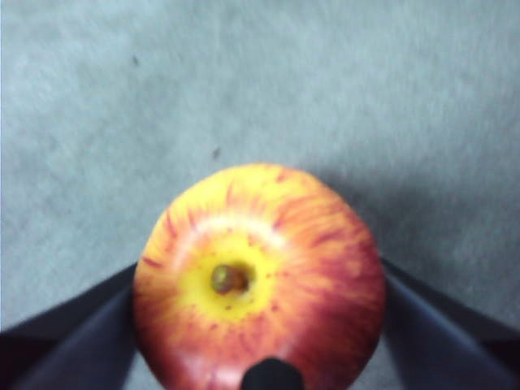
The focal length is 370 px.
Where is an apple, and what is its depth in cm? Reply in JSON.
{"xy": [258, 266], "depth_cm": 8.7}
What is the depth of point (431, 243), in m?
0.137
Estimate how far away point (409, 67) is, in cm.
15.8
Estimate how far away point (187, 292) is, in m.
0.090
